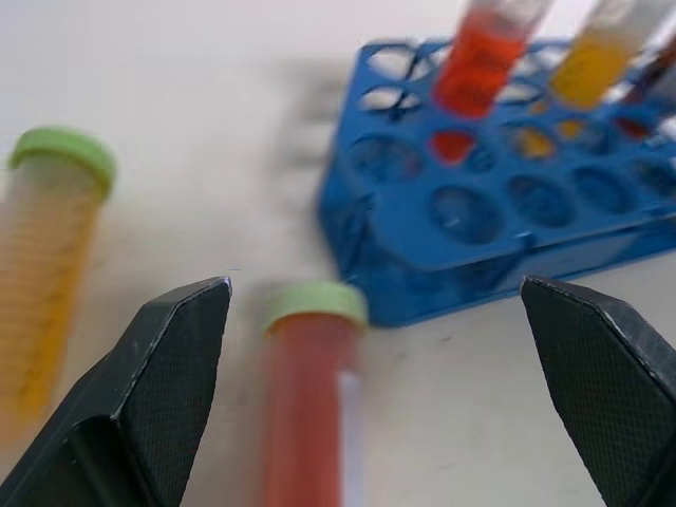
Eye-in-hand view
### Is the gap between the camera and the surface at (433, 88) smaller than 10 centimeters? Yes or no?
No.

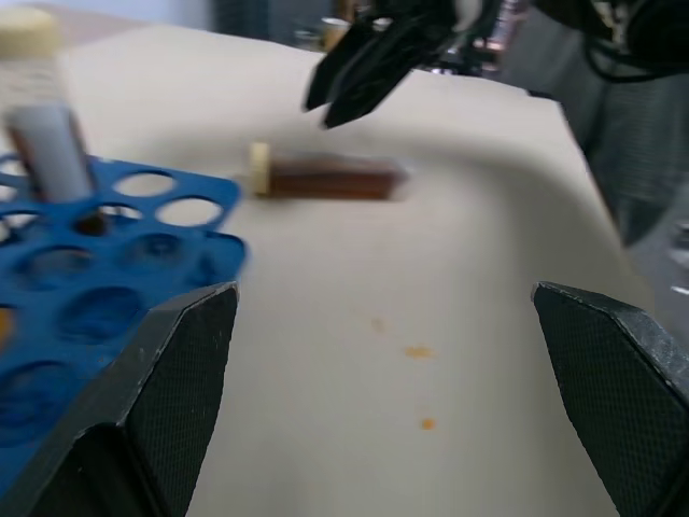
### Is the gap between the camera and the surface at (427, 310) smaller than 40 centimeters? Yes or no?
Yes.

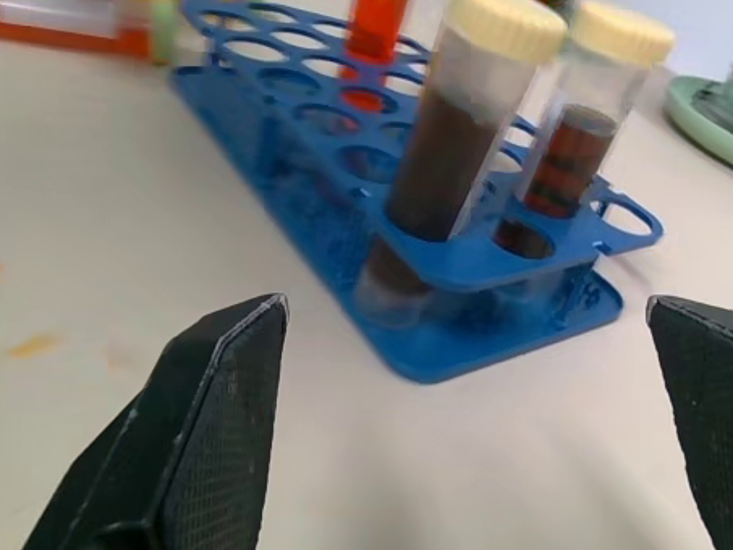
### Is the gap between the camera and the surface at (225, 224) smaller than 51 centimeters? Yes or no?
Yes.

